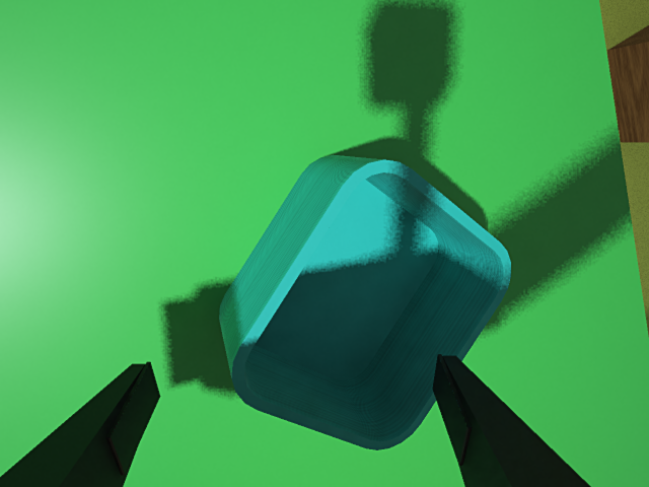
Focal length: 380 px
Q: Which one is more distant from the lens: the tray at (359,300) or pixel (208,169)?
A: The tray at (359,300) is the farther one.
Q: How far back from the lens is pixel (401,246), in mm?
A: I'd estimate 200 mm.
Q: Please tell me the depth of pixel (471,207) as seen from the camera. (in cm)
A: 21.3 cm, roughly.
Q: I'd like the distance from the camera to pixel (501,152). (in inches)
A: 8.3 in from the camera.
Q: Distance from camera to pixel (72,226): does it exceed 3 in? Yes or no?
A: Yes.
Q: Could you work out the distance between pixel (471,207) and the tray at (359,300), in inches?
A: 3.2 in or so.
